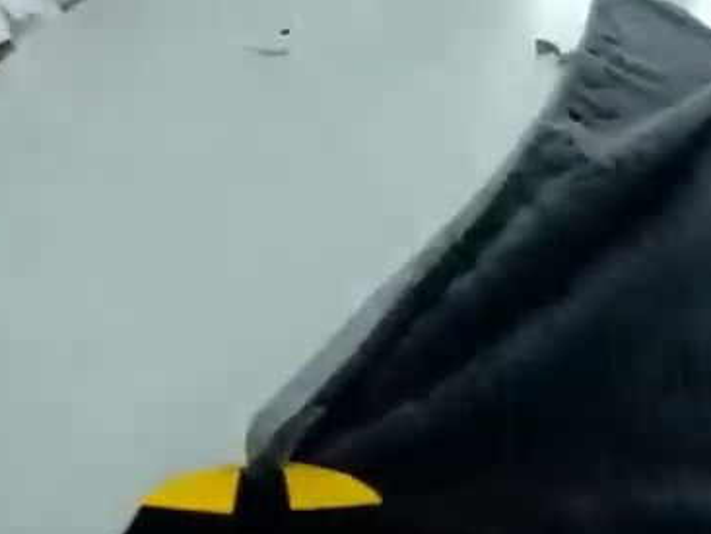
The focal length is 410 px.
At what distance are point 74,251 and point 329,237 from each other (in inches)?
6.01

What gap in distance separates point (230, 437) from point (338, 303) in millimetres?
71

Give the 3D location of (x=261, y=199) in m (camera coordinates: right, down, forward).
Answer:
(-0.048, -0.035, 0.206)

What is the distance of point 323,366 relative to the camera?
0.451 ft

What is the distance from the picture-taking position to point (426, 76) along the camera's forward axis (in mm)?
253

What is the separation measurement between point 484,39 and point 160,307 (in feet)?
0.988

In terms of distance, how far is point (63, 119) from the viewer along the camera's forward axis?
28.6 centimetres

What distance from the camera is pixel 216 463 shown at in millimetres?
139

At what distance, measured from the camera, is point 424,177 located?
0.205 metres

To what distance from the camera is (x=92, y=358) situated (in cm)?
16.5

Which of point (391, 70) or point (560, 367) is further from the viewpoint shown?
point (391, 70)

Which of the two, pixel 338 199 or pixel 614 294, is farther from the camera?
pixel 338 199

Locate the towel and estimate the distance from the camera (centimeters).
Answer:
(622, 377), 12.0 centimeters

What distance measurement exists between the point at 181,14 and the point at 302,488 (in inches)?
18.87

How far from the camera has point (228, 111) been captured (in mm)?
251

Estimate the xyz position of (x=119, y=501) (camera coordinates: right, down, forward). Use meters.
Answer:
(-0.094, 0.099, 0.129)

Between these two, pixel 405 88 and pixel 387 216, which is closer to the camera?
pixel 387 216

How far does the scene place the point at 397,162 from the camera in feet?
0.694
